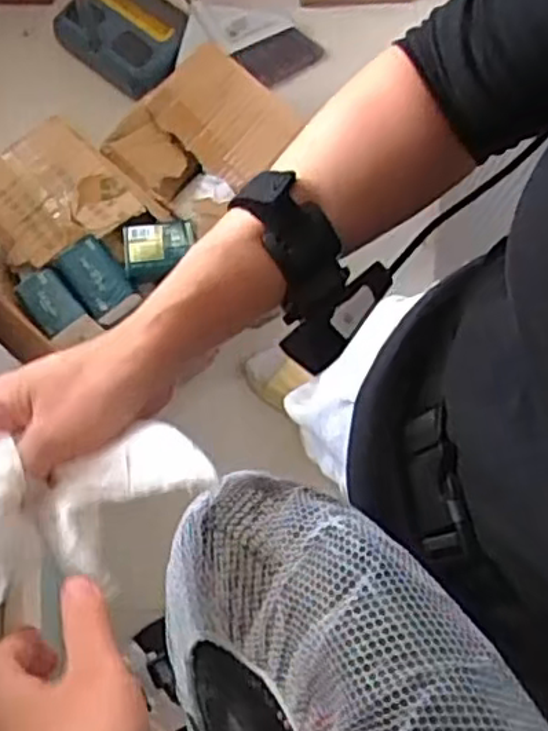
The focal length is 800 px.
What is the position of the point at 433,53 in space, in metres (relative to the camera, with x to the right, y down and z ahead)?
(0.085, -0.167, 0.426)

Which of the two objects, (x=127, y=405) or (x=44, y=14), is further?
(x=44, y=14)

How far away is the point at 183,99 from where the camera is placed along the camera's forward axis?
1274 mm

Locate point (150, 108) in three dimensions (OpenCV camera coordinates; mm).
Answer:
(-197, -413, 1266)

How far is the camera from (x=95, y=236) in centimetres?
113.0

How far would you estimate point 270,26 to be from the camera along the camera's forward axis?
149.4cm

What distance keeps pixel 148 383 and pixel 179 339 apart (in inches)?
1.07

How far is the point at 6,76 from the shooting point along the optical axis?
58.91 inches

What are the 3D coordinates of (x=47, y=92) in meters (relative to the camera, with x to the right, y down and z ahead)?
(-0.445, -0.536, 1.544)

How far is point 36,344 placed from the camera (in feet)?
3.662

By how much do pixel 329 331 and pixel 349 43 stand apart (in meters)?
1.265

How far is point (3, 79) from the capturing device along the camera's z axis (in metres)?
1.498

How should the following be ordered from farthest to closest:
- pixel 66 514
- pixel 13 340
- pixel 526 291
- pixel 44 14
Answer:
pixel 44 14 → pixel 13 340 → pixel 66 514 → pixel 526 291

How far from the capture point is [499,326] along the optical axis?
15.54 inches

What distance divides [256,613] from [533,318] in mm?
201

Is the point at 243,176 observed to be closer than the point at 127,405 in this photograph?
No

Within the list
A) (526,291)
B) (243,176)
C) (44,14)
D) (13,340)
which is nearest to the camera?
(526,291)

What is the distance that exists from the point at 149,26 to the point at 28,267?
563 mm

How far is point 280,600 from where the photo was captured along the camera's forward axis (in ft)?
1.251

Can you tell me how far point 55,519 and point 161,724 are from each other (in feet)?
2.004

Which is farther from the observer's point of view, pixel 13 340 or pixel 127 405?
pixel 13 340

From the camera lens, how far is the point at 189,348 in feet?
1.348

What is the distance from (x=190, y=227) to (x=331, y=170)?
756 millimetres
